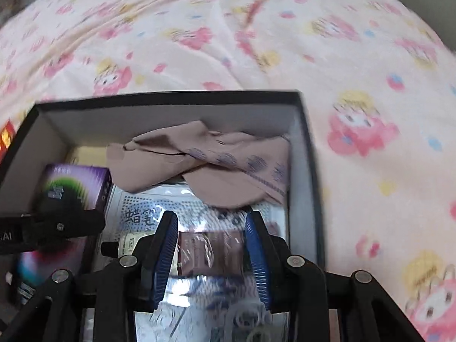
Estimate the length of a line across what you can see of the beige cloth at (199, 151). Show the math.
Physical size ≈ 6.4 cm
Edge pixels: (193, 191), (204, 124)
Apparent size = √((204 − 193)² + (191 − 124)²) = 68 px
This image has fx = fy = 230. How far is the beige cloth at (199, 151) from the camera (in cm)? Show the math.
Distance = focal length × physical size / apparent size = 230 × 6.4 / 68 = 21.6 cm
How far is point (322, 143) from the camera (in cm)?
23.9
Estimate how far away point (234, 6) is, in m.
0.436
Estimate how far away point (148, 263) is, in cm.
7.8
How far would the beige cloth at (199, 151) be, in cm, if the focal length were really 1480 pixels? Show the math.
Distance = focal length × physical size / apparent size = 1480 × 6.4 / 68 = 139.3 cm
